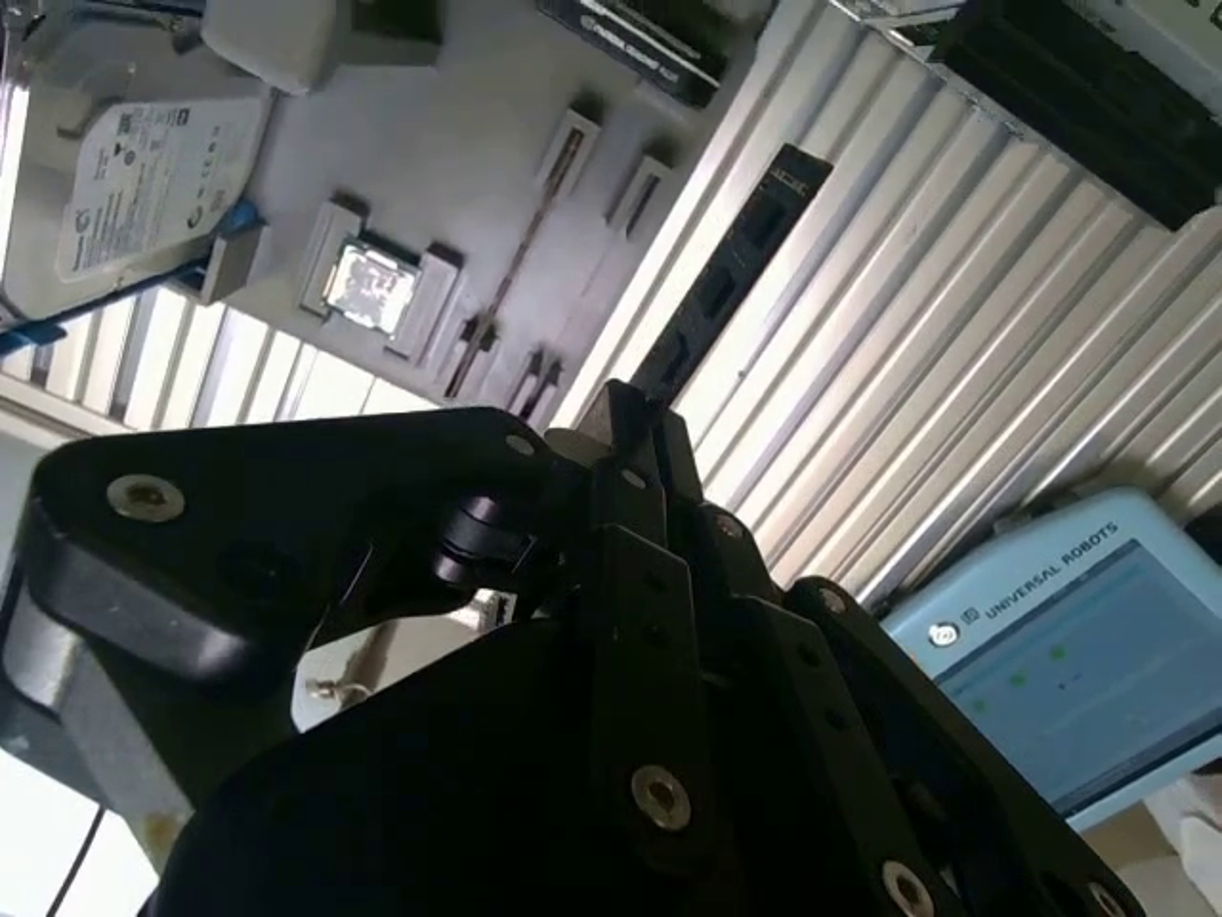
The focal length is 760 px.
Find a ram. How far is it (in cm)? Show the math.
Pixel: (737, 258)
Edge pixels: (649, 394), (809, 154)
Size in the image = sqrt((809 - 649)**2 + (394 - 154)**2) = 288 px
True size ~ 5.3 cm
Depth = focal length * true size / size in the image = 760 * 5.3 / 288 = 14.0 cm
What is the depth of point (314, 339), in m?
0.369
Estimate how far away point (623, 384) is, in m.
0.156
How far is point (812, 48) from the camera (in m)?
0.313
